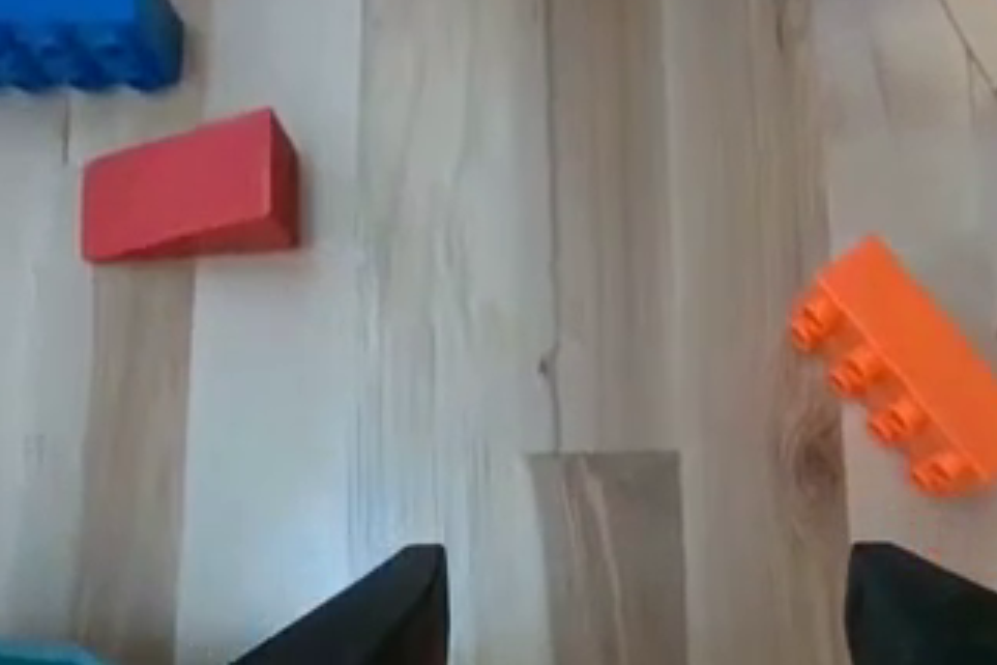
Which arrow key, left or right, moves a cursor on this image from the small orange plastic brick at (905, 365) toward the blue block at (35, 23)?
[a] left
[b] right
a

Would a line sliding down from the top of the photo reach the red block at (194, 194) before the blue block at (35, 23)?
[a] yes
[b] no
b

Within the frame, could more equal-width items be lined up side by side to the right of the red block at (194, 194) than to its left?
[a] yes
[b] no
a

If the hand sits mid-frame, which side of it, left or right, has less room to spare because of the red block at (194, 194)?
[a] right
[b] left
b

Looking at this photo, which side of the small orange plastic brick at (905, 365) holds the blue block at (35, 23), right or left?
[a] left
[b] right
a

